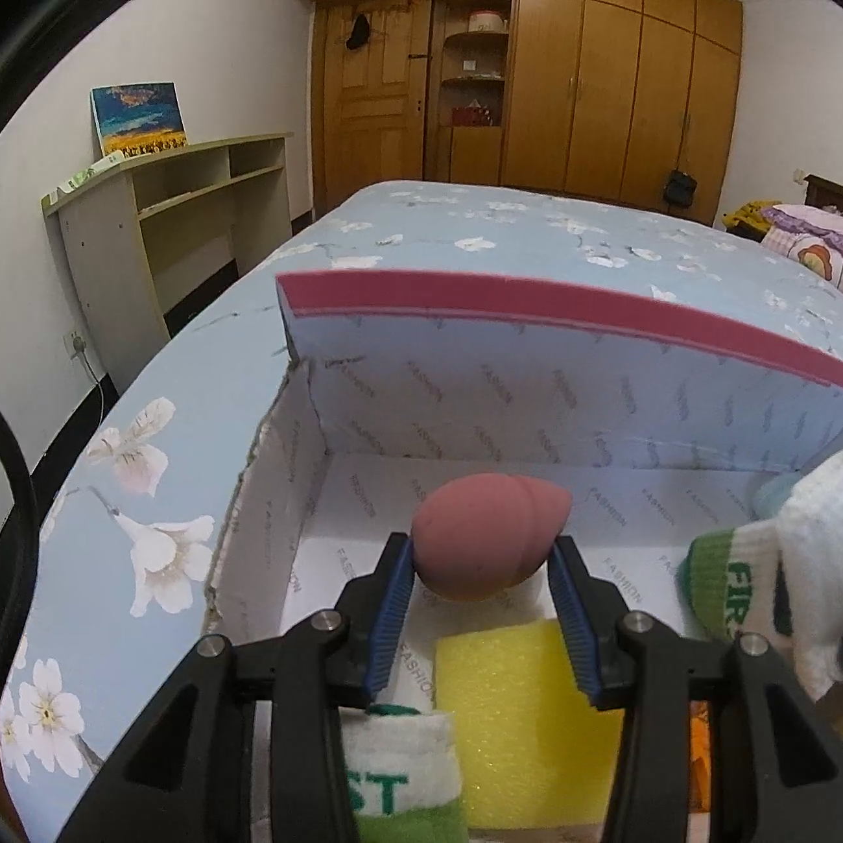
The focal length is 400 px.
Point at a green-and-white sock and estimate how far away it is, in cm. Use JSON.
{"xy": [402, 762], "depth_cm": 6.6}
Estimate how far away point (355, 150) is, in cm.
234.6
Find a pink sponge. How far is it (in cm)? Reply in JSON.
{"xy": [485, 531], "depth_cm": 10.7}
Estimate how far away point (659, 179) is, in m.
2.074
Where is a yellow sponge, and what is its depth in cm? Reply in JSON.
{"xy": [535, 750], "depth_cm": 8.5}
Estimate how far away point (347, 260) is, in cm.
40.9
